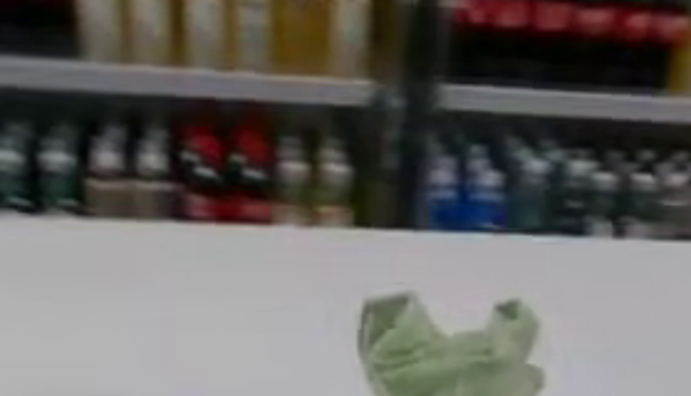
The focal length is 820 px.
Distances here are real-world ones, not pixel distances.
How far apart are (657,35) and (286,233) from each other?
3.320 ft

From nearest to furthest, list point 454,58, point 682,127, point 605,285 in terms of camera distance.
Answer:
point 605,285 < point 454,58 < point 682,127

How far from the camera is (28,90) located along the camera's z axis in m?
1.489

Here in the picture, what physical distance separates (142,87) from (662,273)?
876 mm

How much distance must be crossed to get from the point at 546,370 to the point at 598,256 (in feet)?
0.585

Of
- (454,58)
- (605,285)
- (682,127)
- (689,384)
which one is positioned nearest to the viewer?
(689,384)

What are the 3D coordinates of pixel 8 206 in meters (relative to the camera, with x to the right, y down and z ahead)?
(-0.520, 0.018, 1.322)

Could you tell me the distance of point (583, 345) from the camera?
0.506m

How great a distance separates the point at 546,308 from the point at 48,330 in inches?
12.35

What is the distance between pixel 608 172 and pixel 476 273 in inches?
38.00

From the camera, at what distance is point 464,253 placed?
0.612m

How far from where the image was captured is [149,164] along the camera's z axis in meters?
1.338

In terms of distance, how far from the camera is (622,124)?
168.6cm

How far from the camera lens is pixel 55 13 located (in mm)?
1254

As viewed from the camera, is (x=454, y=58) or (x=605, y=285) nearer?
(x=605, y=285)

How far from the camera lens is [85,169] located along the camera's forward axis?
134.3 cm

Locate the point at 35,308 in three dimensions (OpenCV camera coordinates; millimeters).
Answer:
(-180, 66, 491)

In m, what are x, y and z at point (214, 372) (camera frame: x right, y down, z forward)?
(-0.071, 0.097, 0.449)

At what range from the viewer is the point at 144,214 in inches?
52.90

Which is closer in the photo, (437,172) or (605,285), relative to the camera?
(605,285)

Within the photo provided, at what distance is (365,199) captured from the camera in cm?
140.2

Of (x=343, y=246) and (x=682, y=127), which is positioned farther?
(x=682, y=127)

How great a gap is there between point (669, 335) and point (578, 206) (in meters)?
0.961
